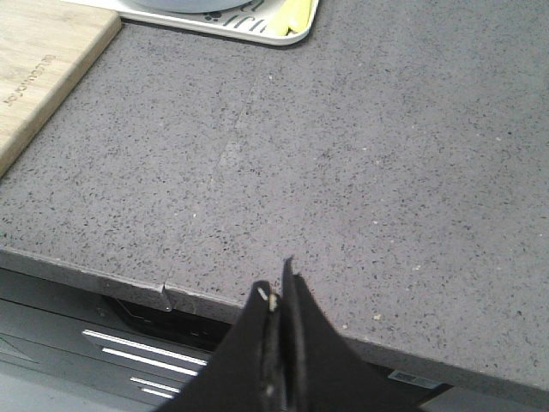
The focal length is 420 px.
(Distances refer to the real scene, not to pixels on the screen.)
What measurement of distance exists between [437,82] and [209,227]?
26.7 cm

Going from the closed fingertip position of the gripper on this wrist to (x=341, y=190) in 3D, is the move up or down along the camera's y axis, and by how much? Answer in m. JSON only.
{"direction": "up", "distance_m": 0.036}

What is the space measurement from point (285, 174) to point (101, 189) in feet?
0.47

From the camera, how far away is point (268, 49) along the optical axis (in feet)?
1.43

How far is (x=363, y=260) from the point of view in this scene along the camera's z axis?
29.7 centimetres

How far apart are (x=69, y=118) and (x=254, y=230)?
0.655 feet

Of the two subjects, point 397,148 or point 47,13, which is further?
point 47,13

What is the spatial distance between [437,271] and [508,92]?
0.725ft

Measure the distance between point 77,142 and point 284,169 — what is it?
175 mm

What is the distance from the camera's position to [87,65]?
40.5 cm

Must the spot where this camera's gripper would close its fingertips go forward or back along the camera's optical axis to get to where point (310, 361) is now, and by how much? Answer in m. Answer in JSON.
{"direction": "back", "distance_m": 0.042}

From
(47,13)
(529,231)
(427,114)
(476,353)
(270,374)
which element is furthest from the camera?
(47,13)

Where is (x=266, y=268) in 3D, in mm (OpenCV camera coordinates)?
(-4, 50, 291)

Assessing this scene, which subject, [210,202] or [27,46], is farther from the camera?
[27,46]

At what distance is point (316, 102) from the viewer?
1.278 ft

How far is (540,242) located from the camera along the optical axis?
312 mm

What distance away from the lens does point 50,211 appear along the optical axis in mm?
317

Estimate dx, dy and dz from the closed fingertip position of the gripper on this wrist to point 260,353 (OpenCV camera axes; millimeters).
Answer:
(-5, -3, -39)

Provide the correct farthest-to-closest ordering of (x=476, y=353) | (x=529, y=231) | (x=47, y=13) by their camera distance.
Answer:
1. (x=47, y=13)
2. (x=529, y=231)
3. (x=476, y=353)

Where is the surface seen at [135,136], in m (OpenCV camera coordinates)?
(-0.116, -0.051, 0.360)

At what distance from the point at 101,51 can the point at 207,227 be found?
0.770 feet

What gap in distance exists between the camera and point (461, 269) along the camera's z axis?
29.6cm

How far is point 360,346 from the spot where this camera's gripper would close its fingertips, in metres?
0.17

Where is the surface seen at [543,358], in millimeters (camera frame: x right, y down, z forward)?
(168, 100, 263)

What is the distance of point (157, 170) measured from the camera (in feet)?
1.11

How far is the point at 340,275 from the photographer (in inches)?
11.42

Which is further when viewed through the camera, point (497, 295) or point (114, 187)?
point (114, 187)
